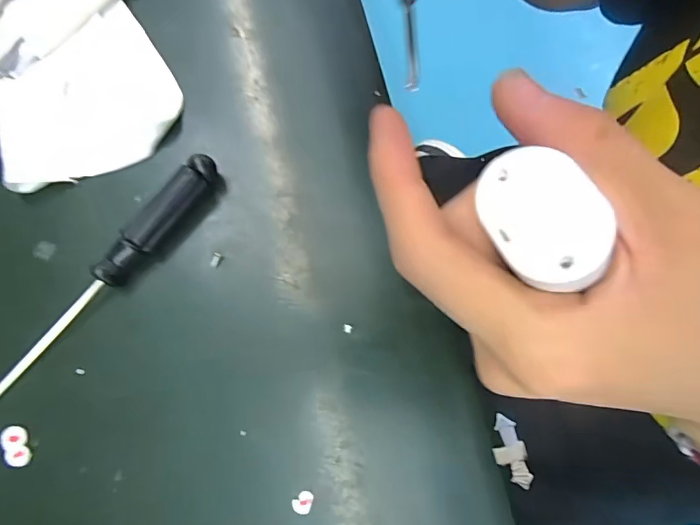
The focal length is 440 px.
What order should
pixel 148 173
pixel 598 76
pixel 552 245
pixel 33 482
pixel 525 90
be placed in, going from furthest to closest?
pixel 598 76
pixel 148 173
pixel 33 482
pixel 525 90
pixel 552 245

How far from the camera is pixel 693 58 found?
0.639 feet

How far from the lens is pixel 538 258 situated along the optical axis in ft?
0.319

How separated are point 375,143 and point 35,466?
0.537 ft

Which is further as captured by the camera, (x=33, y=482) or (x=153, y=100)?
(x=153, y=100)

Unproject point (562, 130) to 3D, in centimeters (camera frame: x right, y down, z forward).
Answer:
(5.5, -3.4, 11.0)

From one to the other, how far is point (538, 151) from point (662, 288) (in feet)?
0.148

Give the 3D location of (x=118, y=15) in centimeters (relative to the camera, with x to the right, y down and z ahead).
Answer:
(-10.5, -11.3, 20.8)

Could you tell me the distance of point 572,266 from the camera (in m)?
0.094

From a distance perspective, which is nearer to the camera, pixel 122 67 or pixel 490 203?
pixel 490 203

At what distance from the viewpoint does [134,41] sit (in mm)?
205

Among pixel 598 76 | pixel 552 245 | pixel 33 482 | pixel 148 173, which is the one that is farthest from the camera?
pixel 598 76

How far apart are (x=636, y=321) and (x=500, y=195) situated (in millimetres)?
44

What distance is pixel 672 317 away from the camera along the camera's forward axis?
4.02 inches

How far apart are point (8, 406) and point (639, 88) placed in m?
0.329

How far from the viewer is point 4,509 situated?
158 mm

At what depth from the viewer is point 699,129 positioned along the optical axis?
20.4cm

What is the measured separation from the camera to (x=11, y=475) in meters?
0.161

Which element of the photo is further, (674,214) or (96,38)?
(96,38)

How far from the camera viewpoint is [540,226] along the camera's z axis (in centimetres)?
9.9

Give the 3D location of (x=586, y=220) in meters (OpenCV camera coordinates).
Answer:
(0.052, -0.009, 0.094)

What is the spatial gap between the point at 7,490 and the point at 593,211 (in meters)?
0.204
